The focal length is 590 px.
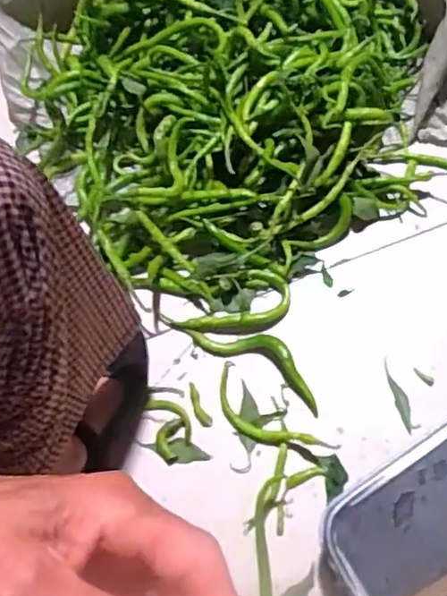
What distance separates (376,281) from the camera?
0.740 m

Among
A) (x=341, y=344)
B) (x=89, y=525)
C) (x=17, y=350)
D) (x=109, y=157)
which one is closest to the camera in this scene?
(x=89, y=525)

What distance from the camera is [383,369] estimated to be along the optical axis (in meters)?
0.703

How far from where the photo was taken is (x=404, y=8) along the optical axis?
31.20 inches

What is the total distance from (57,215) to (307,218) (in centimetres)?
38.6

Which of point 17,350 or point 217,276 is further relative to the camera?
point 217,276

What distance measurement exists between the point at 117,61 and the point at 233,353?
1.437ft

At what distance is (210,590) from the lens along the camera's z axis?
243 millimetres

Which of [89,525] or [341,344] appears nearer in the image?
[89,525]

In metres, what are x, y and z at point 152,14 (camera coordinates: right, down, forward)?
(-0.105, -0.415, 0.841)

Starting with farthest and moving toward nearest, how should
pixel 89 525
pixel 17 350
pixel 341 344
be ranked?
pixel 341 344 → pixel 17 350 → pixel 89 525

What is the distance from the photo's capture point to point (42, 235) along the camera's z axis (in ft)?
1.205

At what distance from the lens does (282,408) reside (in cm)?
69.4

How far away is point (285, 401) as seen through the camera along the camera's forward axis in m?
0.697

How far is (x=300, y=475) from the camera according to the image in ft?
2.187

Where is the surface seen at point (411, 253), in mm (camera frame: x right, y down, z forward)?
(243, -57, 746)

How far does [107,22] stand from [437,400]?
2.260 ft

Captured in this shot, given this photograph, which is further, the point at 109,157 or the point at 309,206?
the point at 109,157

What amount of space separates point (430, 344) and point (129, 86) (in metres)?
0.516

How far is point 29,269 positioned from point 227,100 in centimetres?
46.0

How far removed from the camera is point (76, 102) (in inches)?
32.96

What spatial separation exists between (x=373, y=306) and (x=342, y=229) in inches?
4.23

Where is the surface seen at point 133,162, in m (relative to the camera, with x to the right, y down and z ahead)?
(-0.124, -0.190, 0.826)
